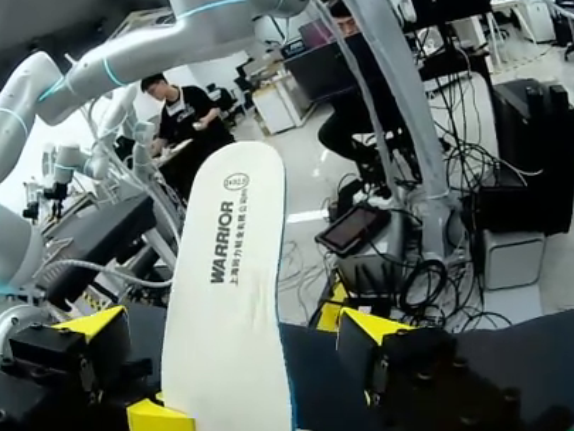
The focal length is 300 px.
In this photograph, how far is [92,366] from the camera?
2.67 inches

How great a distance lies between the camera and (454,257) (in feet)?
3.364

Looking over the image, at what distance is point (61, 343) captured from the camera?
5.8cm

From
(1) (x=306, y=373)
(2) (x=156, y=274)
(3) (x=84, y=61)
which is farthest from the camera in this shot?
(2) (x=156, y=274)

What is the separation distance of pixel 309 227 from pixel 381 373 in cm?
187.3

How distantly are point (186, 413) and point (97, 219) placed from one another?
5.274 ft

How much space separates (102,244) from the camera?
3.487 ft

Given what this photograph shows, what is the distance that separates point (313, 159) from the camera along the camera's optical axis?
2838mm

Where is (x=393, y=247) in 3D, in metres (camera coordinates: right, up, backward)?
(0.385, -0.114, -1.029)

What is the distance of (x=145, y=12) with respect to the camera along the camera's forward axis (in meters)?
3.400

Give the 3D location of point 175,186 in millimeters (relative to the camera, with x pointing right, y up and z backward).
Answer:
(-807, 211, -2057)

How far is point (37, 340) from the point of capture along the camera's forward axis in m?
0.055

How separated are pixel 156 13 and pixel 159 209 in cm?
398.1

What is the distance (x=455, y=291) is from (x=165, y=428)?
1071mm

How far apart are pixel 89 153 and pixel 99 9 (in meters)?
3.902

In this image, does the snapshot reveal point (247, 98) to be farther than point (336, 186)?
Yes

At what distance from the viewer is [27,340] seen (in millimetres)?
54

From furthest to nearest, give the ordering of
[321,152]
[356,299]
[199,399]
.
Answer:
1. [321,152]
2. [356,299]
3. [199,399]

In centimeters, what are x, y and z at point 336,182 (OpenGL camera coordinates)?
(38.7, 25.4, -229.0)

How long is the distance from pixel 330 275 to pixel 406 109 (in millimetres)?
911

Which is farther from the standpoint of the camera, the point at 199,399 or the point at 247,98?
the point at 247,98

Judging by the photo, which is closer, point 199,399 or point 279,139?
point 199,399

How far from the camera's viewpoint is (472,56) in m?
0.915
